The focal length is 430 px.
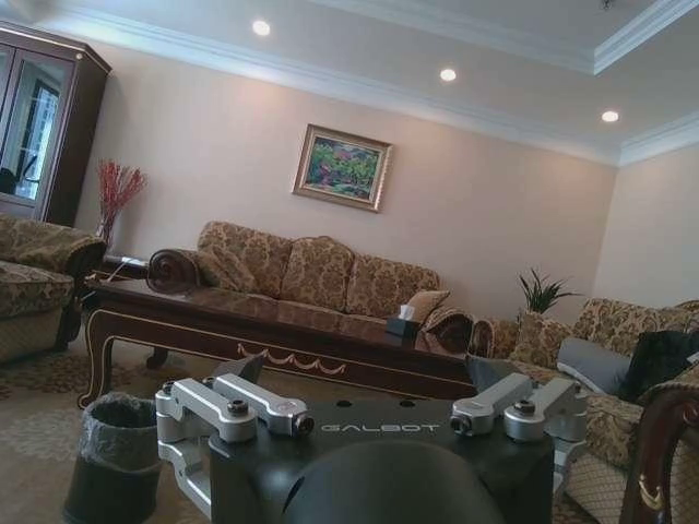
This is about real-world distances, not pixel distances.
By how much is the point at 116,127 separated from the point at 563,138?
4140 millimetres

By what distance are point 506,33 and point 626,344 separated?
87.18 inches

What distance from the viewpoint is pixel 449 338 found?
119.55 inches

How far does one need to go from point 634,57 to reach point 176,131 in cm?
356.7

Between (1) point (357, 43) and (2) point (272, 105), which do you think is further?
(2) point (272, 105)

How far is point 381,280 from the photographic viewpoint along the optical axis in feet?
11.830

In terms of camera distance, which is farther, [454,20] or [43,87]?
[43,87]

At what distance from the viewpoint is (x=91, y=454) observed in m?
1.050

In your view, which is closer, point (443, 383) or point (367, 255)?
point (443, 383)

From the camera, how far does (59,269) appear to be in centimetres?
221.8

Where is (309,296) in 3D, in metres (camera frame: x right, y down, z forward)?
(-0.288, 0.256, 3.539)

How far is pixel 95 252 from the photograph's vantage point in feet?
7.981

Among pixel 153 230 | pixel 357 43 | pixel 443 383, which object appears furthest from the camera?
pixel 153 230

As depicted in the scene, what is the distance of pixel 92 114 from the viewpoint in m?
3.650

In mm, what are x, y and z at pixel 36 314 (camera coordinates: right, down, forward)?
(-1495, 241, 2058)

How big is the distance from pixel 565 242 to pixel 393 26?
99.73 inches

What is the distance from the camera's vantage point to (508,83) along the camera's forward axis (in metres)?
3.463

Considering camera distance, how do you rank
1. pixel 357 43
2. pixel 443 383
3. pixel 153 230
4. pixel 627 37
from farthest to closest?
pixel 153 230 > pixel 357 43 > pixel 627 37 > pixel 443 383

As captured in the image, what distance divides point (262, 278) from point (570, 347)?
2.270 m

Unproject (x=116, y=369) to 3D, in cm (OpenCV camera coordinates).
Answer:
(-121.7, 55.6, 226.8)

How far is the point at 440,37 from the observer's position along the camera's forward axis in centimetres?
304.0

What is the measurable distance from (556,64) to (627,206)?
1646 millimetres

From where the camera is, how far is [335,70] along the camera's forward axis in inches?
152.91
